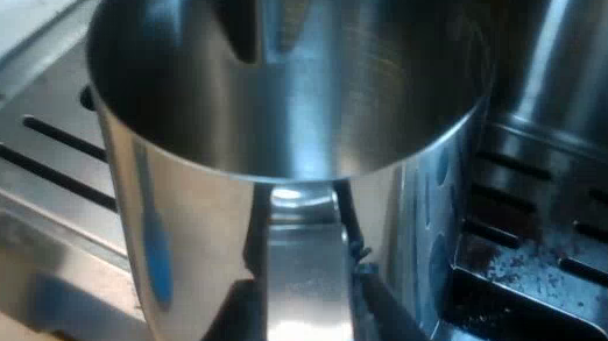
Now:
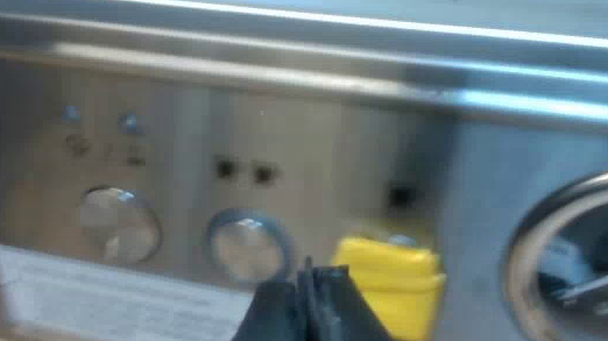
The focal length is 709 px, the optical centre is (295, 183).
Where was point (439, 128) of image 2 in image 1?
out of view
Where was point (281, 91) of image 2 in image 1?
out of view
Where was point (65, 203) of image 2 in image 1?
out of view
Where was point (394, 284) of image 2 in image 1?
out of view
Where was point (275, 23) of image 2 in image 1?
out of view
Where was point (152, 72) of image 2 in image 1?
out of view
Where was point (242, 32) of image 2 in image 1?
out of view
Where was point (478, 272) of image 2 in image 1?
out of view
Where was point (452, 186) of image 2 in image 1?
out of view
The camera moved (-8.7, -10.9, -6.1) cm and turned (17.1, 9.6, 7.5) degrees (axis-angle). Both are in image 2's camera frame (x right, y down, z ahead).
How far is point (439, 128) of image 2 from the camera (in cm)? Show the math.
In image 1: out of view, so can't triangulate
Depth ~ 12.5 cm
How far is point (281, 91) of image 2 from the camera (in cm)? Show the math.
In image 1: out of view, so can't triangulate
Depth ~ 13.0 cm
